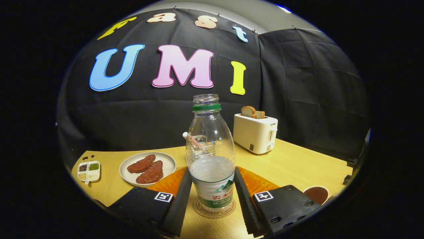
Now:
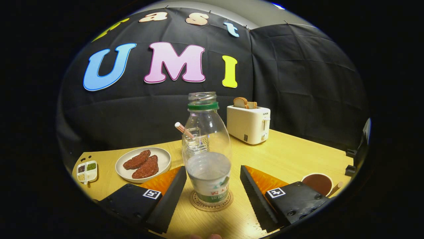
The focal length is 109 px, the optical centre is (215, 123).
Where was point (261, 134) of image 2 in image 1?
[267, 144]
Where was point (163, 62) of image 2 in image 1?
[171, 66]
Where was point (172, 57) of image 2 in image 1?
[181, 61]
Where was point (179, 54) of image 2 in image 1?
[187, 58]
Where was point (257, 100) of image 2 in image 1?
[264, 109]
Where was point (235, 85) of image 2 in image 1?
[243, 92]
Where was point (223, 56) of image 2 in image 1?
[232, 62]
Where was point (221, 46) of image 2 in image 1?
[229, 51]
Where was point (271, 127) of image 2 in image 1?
[277, 137]
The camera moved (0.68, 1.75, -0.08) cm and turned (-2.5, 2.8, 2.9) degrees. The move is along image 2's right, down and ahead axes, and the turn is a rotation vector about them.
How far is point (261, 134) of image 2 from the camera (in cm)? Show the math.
In image 1: (267, 144)
Lens distortion: too large to triangulate
Depth: about 41.6 cm
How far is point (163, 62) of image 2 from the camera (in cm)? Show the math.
In image 1: (171, 66)
Lens distortion: too large to triangulate
Depth: about 41.0 cm
